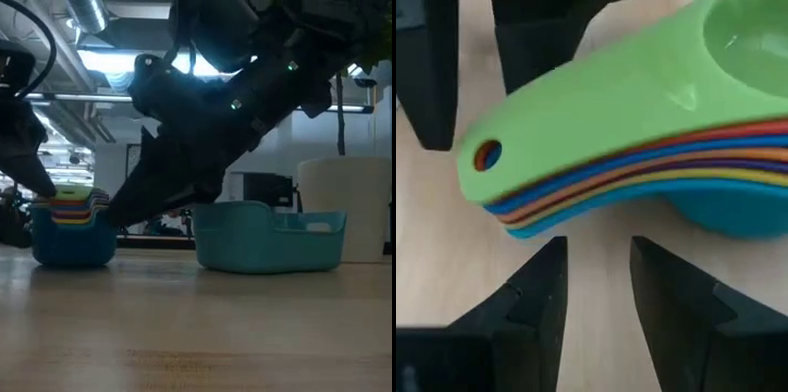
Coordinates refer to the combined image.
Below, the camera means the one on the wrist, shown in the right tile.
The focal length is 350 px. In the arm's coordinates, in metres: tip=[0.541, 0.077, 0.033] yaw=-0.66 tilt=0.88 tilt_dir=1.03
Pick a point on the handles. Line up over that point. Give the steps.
Handles: at (551, 180)
Where the gripper would land: (611, 285)
Offset right in the image: about -0.014 m
Offset up in the image: about 0.013 m
Image right, in the arm's axes = (cos(yaw), sin(yaw)) = (cos(-0.66), sin(-0.66)) = (0.790, -0.613)
Image up, in the arm's axes = (-sin(yaw), cos(yaw)) = (0.613, 0.790)
Move = offset right * image right + offset up * image up = -0.014 * (0.790, -0.613) + 0.013 * (0.613, 0.790) = (-0.003, 0.019) m
New position = tip + move = (0.541, 0.077) + (-0.003, 0.019) = (0.538, 0.096) m
Distance to move = sqrt((-0.003)^2 + 0.019^2) = 0.019 m
Lined up before the move (within 0.02 m)? 0.019 < 0.02, so yes
